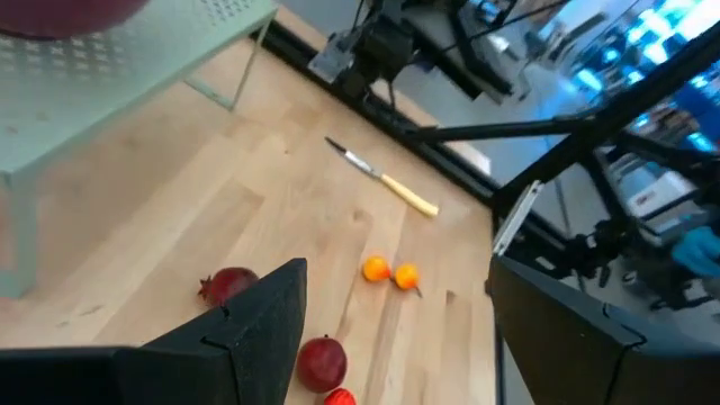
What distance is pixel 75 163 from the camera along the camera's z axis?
34.0 centimetres

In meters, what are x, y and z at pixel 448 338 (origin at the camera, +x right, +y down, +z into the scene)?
(0.110, 0.170, 0.468)

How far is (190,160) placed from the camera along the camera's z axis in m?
0.411

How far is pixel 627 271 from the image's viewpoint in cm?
305.1

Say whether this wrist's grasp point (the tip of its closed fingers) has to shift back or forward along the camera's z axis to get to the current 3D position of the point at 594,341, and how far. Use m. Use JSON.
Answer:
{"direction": "back", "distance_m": 0.046}

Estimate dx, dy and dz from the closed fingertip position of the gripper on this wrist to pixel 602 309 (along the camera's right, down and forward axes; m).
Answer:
(0.037, 0.001, -0.039)

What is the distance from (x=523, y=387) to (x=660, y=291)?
10.673 ft

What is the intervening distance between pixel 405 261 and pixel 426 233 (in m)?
0.081

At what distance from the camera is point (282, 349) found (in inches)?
3.29

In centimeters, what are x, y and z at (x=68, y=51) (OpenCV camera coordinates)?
(-18.5, -9.7, 22.6)

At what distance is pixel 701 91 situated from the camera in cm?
340.9

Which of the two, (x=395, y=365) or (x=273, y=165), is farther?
(x=273, y=165)

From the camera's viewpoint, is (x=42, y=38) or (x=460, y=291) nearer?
(x=42, y=38)

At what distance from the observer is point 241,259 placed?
1.236 ft

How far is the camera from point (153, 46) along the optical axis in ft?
0.877

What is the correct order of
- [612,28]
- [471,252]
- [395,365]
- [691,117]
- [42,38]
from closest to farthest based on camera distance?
[42,38], [395,365], [471,252], [691,117], [612,28]

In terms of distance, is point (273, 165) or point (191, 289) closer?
point (191, 289)

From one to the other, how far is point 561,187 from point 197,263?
3.433m

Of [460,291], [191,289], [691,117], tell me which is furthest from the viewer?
[691,117]

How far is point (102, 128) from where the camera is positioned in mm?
219

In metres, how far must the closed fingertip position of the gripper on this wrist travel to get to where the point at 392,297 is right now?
0.361

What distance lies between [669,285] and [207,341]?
3743mm

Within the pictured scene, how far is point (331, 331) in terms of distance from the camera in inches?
15.18

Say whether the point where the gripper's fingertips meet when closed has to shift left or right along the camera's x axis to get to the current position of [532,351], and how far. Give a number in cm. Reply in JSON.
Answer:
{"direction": "right", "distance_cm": 2.9}

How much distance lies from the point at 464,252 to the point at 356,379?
0.979 feet

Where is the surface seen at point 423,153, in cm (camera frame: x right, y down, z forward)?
(11.2, -9.7, 67.5)

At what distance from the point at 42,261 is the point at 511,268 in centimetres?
35.0
